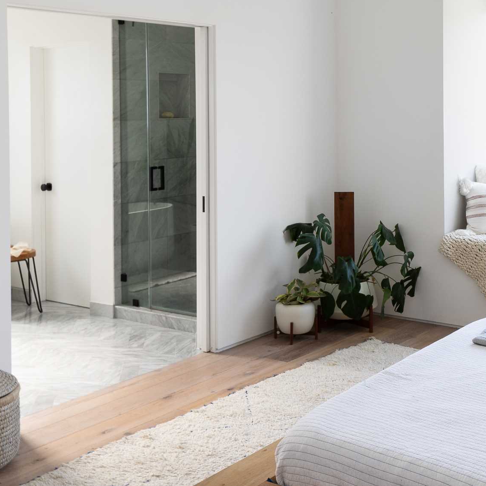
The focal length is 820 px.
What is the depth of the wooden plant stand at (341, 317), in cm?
509.4
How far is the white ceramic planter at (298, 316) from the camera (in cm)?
472.3
